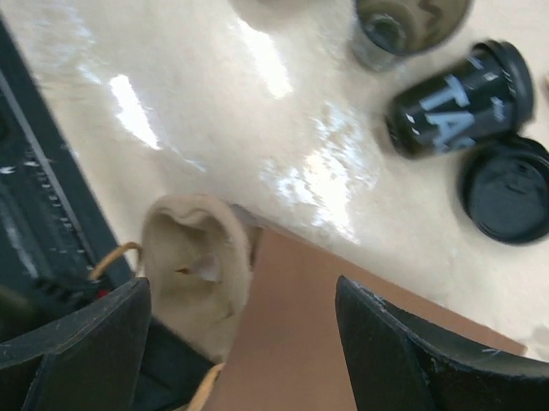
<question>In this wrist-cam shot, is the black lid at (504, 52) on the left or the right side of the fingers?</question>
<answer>right</answer>
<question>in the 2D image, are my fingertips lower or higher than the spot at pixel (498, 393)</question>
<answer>higher</answer>
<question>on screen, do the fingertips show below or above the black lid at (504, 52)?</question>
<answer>below</answer>
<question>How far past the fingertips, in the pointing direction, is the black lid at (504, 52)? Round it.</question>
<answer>around 22 cm</answer>
